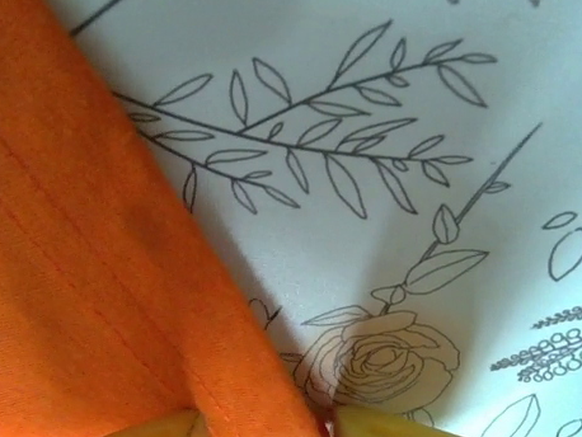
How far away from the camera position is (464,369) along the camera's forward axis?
0.270 feet

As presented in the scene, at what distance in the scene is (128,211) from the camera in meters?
0.06

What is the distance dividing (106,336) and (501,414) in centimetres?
7.0

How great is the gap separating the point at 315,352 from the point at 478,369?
2.7 centimetres

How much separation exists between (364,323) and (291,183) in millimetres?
27

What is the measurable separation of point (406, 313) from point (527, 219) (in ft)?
0.07

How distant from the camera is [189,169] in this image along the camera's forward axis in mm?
62

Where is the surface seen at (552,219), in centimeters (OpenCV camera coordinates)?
(3.4, 0.0, 6.6)

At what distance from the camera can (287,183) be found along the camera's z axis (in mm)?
63

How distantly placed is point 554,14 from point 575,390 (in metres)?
0.06

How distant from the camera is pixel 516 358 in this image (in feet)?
0.27

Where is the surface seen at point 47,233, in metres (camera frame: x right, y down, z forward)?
(-0.032, 0.002, 0.063)

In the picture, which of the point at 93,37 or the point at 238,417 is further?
the point at 238,417

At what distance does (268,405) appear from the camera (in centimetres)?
8.1

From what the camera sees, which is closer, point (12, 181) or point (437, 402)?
point (12, 181)

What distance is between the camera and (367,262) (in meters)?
0.07

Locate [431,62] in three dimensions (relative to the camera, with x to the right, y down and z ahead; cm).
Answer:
(1.5, -1.7, 5.5)

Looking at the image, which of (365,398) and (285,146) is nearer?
(285,146)

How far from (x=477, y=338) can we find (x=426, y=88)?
42 millimetres

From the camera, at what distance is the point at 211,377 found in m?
0.08

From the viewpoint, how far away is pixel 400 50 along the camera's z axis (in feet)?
0.18
